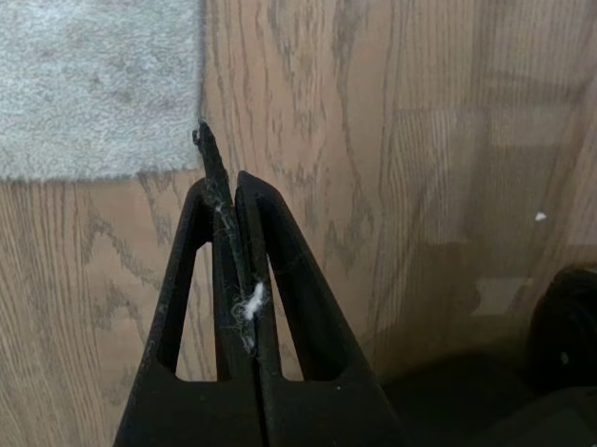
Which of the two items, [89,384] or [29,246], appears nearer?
[29,246]

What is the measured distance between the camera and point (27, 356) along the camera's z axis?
21.73 inches

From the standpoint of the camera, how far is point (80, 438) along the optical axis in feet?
1.988

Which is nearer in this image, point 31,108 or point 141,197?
point 31,108

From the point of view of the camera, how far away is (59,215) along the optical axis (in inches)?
19.41

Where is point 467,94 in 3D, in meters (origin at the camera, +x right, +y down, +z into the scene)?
(0.125, -0.098, 0.504)

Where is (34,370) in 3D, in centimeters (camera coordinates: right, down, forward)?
(-25.2, 14.2, 56.0)

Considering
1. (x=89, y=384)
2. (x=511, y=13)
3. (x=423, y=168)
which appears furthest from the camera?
(x=89, y=384)

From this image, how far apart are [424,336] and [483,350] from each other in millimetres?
61

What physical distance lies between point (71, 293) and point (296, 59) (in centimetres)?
27.8

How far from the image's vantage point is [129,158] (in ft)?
1.493

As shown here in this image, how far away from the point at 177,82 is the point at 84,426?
1.210 ft

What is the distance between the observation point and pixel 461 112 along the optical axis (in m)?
0.509

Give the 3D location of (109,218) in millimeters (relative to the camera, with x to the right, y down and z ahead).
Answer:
(-158, -4, 502)

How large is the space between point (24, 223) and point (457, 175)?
0.360m

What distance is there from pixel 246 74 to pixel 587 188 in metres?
0.298

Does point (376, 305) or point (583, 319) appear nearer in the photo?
point (583, 319)

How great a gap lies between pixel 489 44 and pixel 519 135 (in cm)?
8.0

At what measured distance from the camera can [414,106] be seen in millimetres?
501

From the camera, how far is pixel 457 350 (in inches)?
24.44

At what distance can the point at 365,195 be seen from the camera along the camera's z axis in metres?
0.530

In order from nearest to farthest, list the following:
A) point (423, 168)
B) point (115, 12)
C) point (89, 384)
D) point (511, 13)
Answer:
point (115, 12) < point (511, 13) < point (423, 168) < point (89, 384)

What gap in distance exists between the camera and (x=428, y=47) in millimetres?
481
